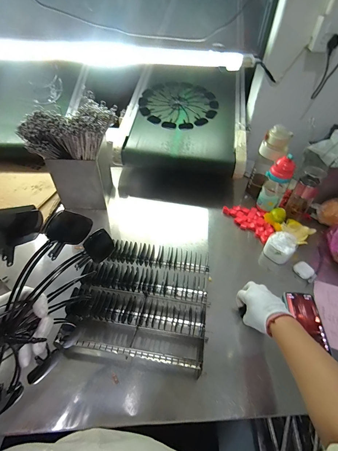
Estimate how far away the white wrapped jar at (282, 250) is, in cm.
72.5
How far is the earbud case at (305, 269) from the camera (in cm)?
69.2
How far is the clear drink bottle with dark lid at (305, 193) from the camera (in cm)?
78.6
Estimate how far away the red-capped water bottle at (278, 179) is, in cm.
81.1
